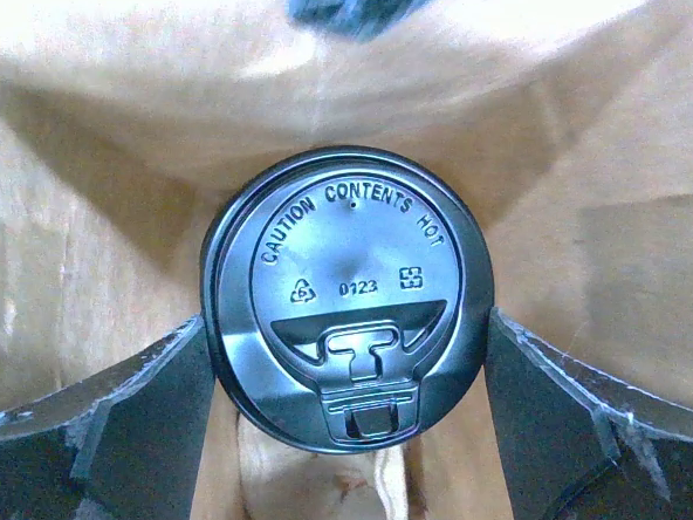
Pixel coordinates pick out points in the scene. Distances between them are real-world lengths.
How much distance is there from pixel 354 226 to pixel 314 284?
1.6 centimetres

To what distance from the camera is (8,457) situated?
4.3cm

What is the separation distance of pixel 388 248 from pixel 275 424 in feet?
0.155

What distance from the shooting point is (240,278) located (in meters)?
0.113

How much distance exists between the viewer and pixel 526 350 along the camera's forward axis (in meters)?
0.100

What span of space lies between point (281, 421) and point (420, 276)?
4.6 cm

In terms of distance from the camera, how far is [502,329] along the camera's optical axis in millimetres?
115

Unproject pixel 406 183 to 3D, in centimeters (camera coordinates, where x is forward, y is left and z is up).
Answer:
(11.8, -1.4, 1.8)

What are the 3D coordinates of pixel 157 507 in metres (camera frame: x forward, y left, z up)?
(0.078, 0.029, -0.039)

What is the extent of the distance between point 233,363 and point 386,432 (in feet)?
0.127

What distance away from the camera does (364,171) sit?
0.117 metres

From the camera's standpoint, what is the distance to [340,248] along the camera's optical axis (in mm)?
116

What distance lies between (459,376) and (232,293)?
0.186ft

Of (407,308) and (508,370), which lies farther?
(407,308)

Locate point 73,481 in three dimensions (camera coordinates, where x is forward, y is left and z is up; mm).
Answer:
(53, 29, -23)

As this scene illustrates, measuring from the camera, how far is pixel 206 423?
98 millimetres

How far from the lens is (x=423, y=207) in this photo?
11.8 cm

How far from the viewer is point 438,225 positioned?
11.9cm

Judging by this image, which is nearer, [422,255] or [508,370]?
[508,370]
